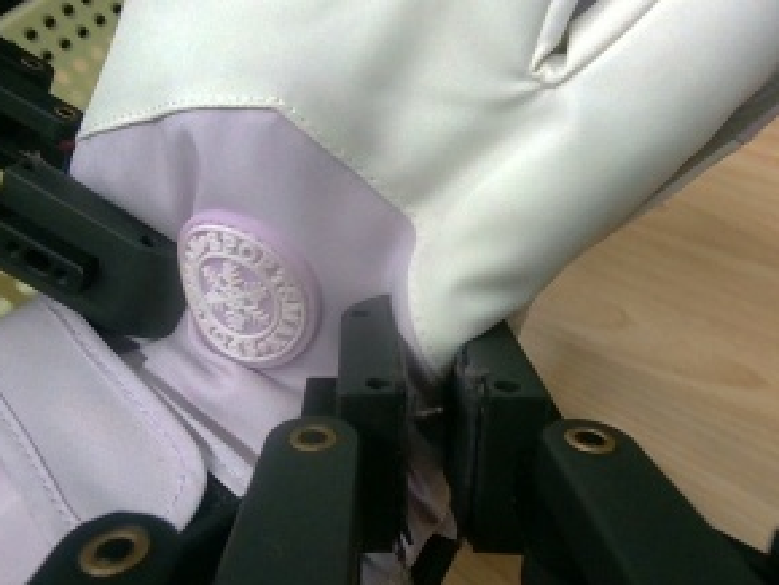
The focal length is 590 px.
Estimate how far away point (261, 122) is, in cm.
8.9
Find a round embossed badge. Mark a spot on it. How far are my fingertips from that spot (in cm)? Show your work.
Where the fingertips would meet: pixel (405, 355), depth ≈ 11.2 cm
Round embossed badge: pixel (251, 288), depth ≈ 10.1 cm
Forward = object depth - fingertip depth = 10.1 - 11.2 = -1.1 cm
Right of the fingertips ≈ -2.7 cm
Down from the fingertips ≈ -1.2 cm
Total distance = √(forward² + right² + down²) = √((-1.1)² + (-2.7)² + (-1.2)²) = 3.2 cm
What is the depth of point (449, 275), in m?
0.092
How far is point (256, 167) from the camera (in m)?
0.092
